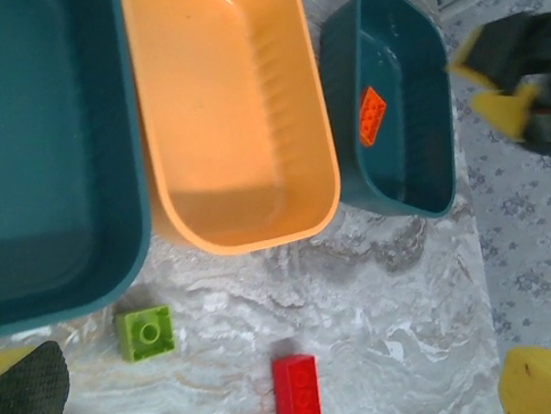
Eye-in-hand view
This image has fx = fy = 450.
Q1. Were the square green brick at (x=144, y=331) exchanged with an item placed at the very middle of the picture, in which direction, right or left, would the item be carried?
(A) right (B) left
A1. B

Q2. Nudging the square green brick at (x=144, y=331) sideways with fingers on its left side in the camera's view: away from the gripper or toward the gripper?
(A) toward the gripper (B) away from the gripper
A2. A

